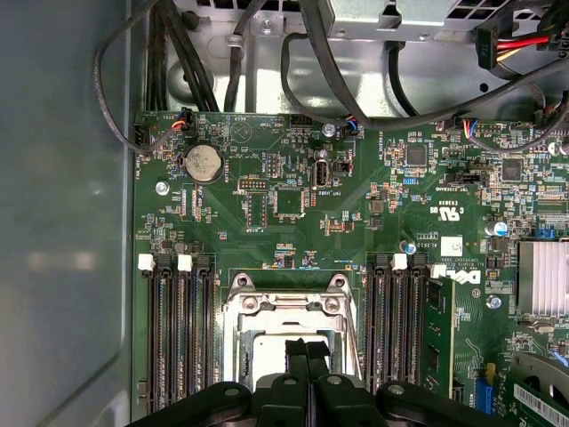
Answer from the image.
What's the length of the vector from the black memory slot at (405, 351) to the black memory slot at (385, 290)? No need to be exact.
38 mm

